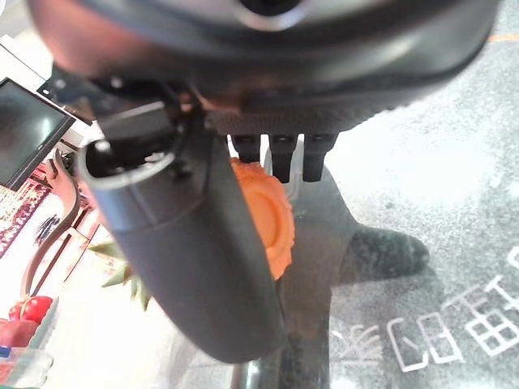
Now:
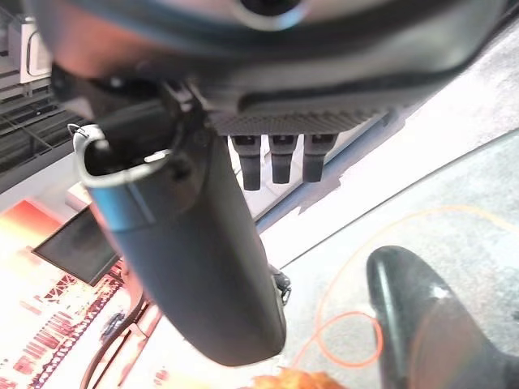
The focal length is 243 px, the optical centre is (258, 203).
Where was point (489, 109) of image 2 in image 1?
hidden
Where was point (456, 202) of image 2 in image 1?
hidden
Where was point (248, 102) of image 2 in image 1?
on the gripper
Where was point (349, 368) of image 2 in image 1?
hidden
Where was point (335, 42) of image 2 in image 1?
on the gripper
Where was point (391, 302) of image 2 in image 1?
hidden
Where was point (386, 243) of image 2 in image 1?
hidden
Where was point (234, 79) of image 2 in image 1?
on the gripper
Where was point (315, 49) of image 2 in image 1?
on the gripper
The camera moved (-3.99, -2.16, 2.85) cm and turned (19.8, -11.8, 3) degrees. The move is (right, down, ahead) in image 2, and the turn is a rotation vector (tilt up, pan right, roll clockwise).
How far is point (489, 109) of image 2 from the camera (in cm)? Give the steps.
In image 1: hidden, so can't triangulate
Depth ≈ 63.7 cm
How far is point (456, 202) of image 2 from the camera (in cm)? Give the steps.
In image 1: hidden, so can't triangulate
Depth ≈ 23.4 cm
